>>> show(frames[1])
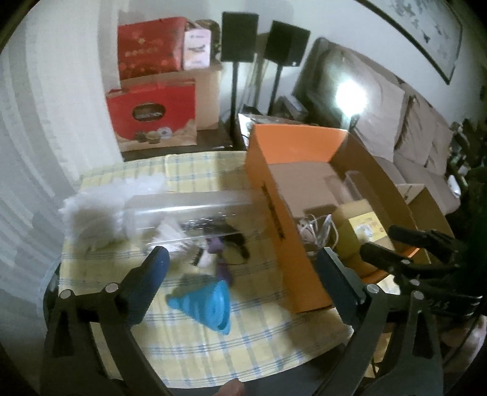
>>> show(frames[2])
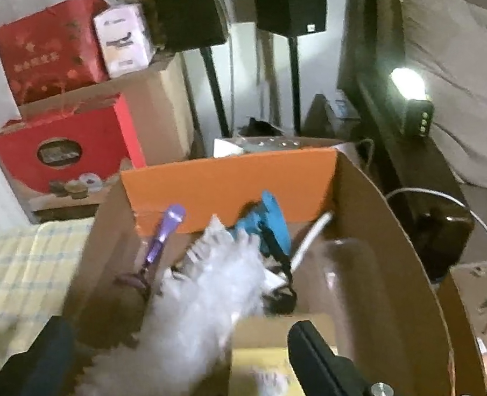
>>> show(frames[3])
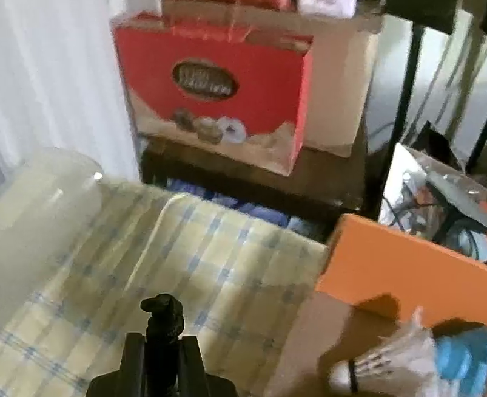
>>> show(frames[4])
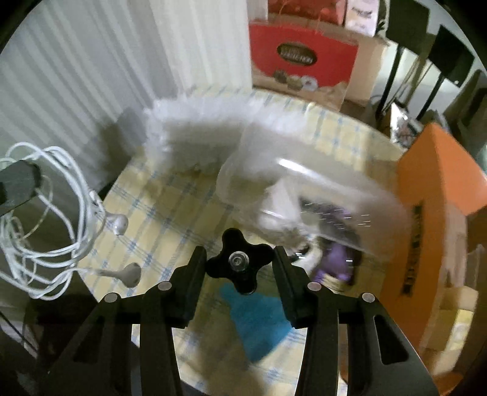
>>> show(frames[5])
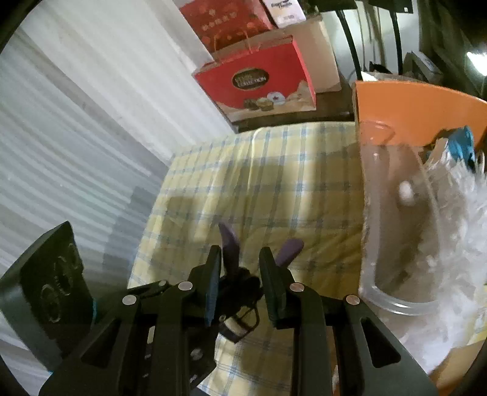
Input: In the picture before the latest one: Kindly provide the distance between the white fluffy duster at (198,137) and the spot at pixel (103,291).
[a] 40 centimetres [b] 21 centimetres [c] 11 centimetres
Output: [b]
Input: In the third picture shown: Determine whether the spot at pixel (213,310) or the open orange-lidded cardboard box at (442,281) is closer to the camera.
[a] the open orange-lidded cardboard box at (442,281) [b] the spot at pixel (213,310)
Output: [a]
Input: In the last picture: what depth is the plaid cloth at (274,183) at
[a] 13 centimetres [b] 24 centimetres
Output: [b]
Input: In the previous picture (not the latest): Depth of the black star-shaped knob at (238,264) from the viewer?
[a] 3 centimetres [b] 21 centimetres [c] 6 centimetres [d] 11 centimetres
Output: [d]
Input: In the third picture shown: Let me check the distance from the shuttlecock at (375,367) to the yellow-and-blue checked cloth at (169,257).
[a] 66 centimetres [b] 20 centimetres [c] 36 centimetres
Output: [b]
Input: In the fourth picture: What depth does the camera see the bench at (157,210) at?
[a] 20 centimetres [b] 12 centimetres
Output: [a]
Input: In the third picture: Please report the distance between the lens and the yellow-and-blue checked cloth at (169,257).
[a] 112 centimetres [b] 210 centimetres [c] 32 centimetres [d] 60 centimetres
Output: [c]
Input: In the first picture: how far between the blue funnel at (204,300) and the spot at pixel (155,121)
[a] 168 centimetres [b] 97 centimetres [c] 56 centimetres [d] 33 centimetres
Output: [c]
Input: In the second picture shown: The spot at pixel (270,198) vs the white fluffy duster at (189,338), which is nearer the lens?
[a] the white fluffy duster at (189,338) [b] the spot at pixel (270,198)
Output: [a]
